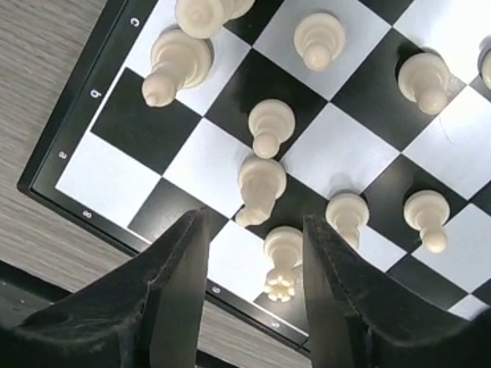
[request] To push the white pawn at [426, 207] out of the shot without it ever being centred, should the camera turn right or left?
[reply] left
[request] For a person standing where the camera is and facing the same way, which hand, right or left, is farther from the white pawn?
[reply] left
